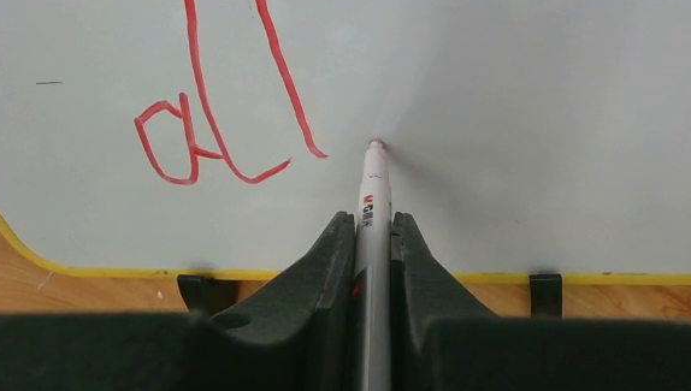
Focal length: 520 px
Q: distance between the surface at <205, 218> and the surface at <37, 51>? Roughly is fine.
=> About 9 cm.
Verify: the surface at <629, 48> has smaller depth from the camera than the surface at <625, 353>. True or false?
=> False.
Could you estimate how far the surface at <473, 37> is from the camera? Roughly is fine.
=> About 15 cm.
